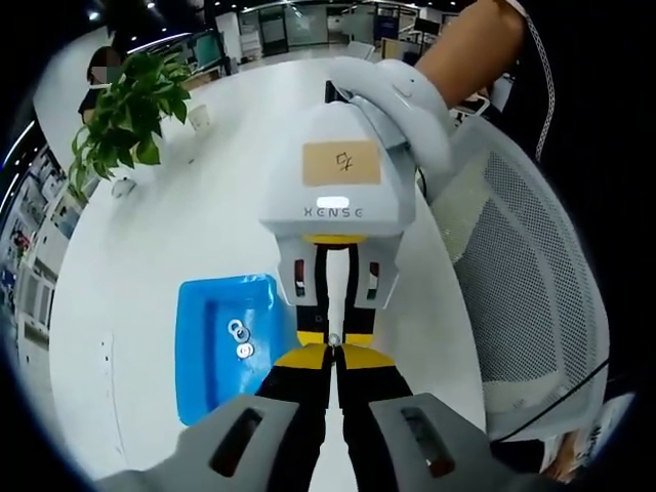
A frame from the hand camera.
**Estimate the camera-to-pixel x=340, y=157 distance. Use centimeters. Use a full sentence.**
In this image, the depth of pixel x=340, y=157 is roughly 6.7 cm.

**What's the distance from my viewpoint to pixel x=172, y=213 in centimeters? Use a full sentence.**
Pixel x=172, y=213 has a depth from the camera of 34.1 cm.

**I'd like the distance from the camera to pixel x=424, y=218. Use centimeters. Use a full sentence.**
The depth of pixel x=424, y=218 is 30.7 cm.

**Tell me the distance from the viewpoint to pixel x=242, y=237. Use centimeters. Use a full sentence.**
Seen from the camera, pixel x=242, y=237 lies at a depth of 30.3 cm.

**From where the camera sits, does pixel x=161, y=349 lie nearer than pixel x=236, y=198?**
Yes.

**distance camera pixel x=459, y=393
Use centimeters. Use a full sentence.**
Pixel x=459, y=393 appears at a camera distance of 17.8 cm.

